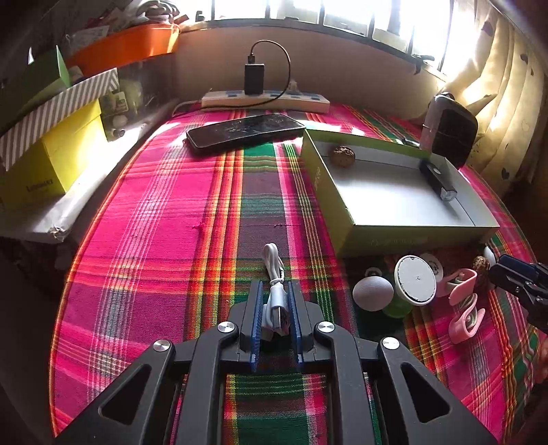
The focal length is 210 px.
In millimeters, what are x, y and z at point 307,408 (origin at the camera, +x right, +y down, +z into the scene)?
(18, 96, 84)

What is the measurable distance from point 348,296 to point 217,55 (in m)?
0.592

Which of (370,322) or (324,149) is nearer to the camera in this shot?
(370,322)

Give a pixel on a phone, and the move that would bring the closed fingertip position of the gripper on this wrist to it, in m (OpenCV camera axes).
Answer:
(245,132), offset (-0.037, -0.166, 0.122)

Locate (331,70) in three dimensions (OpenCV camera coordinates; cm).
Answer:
(15.3, -42.9, 42.3)

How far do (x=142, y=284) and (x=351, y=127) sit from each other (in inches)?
15.23

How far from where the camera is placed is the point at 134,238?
0.147 meters

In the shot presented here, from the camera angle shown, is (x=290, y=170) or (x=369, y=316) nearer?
(x=369, y=316)

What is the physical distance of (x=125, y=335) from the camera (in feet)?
0.323

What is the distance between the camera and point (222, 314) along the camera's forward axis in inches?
4.65

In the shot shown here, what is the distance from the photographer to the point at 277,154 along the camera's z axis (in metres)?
0.238

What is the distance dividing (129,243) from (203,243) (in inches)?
2.59

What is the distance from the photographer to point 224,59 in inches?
15.55

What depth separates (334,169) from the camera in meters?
0.222

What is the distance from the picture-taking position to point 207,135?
244mm

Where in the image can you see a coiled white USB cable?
(274, 274)

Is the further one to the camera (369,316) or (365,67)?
(365,67)

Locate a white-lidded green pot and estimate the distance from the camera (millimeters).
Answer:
(414, 284), 103 millimeters

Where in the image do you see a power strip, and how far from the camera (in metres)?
[266,95], 0.352 metres

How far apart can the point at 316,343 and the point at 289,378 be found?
4.6 centimetres

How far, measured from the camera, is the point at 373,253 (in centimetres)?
14.5
